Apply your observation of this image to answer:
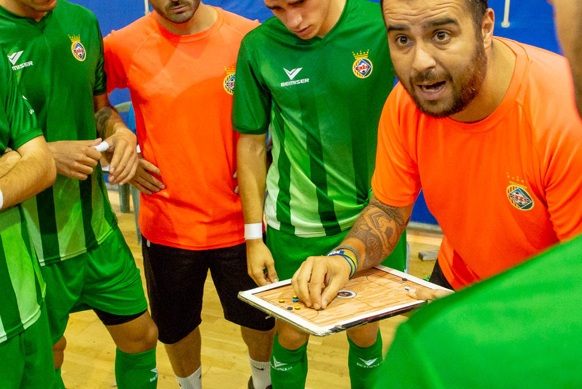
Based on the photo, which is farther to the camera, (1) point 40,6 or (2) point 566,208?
(1) point 40,6

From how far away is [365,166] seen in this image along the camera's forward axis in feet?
9.25

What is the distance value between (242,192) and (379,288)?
97 cm

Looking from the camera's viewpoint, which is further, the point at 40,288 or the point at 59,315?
the point at 59,315

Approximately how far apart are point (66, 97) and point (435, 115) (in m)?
1.52

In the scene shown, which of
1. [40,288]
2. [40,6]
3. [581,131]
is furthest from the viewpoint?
[40,6]

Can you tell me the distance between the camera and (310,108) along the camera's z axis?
277 centimetres

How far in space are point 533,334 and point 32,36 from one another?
255 centimetres

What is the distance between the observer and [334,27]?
2744 millimetres

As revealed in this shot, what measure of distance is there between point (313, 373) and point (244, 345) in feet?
1.62

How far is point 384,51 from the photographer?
107 inches

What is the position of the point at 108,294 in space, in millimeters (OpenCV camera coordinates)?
(-758, 412, 2746)

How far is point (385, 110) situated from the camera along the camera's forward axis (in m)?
2.37

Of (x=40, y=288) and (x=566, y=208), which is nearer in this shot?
(x=566, y=208)

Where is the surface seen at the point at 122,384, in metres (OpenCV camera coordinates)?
(-0.71, 0.80, 2.81)

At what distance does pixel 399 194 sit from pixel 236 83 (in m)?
0.91

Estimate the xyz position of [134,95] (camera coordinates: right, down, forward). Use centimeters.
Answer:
(-70, -44, 297)

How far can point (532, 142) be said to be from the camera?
192 cm

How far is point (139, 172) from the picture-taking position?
293 cm

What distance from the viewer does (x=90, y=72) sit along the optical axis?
280 centimetres

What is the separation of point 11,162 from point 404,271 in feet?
5.57

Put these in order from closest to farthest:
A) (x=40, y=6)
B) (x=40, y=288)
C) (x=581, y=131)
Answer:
(x=581, y=131)
(x=40, y=288)
(x=40, y=6)

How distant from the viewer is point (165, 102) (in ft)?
9.44
